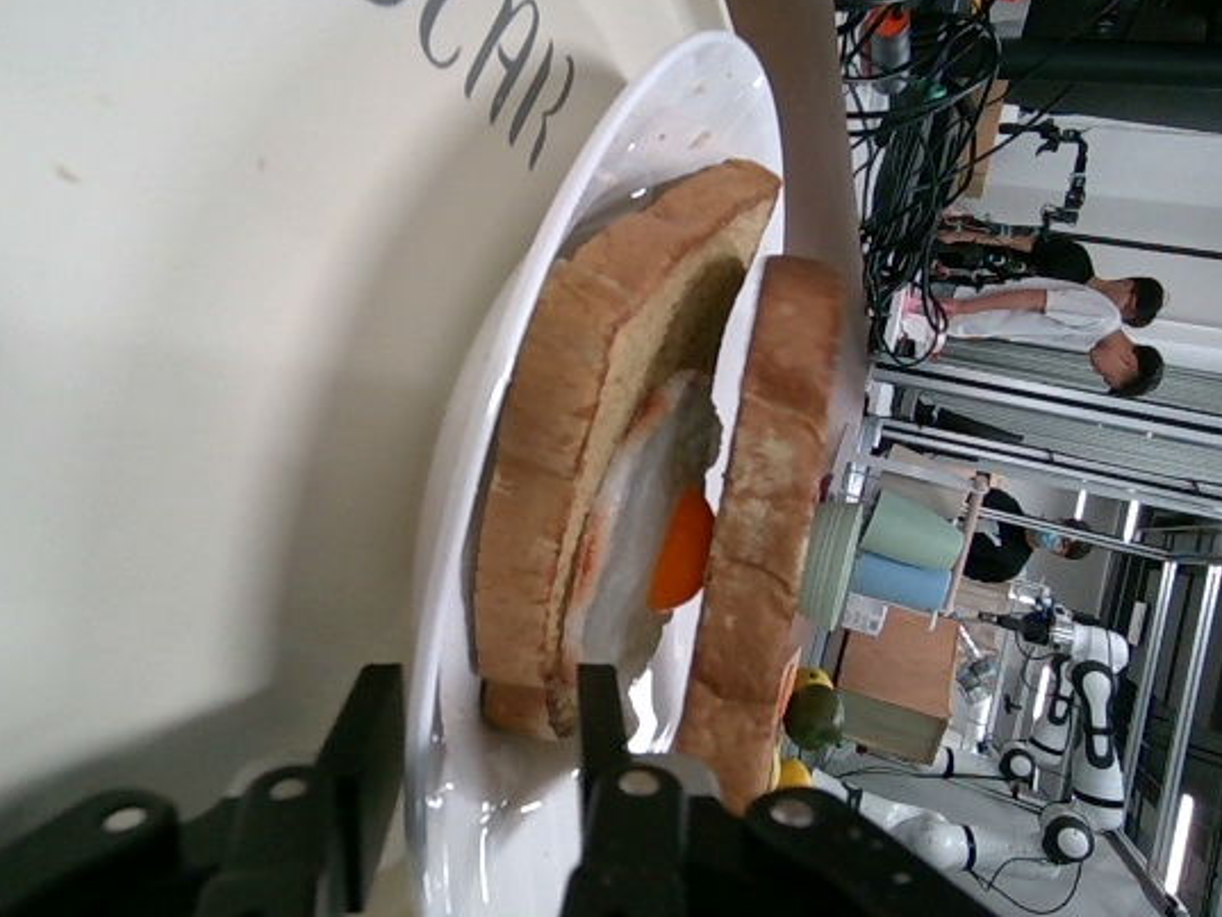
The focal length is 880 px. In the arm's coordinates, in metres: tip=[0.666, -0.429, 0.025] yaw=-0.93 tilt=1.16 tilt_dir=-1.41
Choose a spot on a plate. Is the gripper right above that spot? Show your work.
Plate: pixel (494, 820)
Spot straight below the gripper: (443, 696)
Gap right in the picture ≈ 0.009 m
Gap up in the picture ≈ -0.048 m
Picture right, in the arm's axes = (cos(yaw), sin(yaw)) = (cos(-0.93), sin(-0.93)) = (0.598, -0.802)
Picture up, in the arm's axes = (-sin(yaw), cos(yaw)) = (0.802, 0.598)
Move = gap right * picture right + gap up * picture up = 0.009 * (0.598, -0.802) + (-0.048) * (0.802, 0.598) = (-0.033, -0.036) m
Goal = tip + move = (0.666, -0.429) + (-0.033, -0.036) = (0.633, -0.465) m
Distance to move = sqrt((-0.033)^2 + (-0.036)^2) = 0.049 m
Lined up (within 0.02 m)? 0.049 >= 0.02, so no
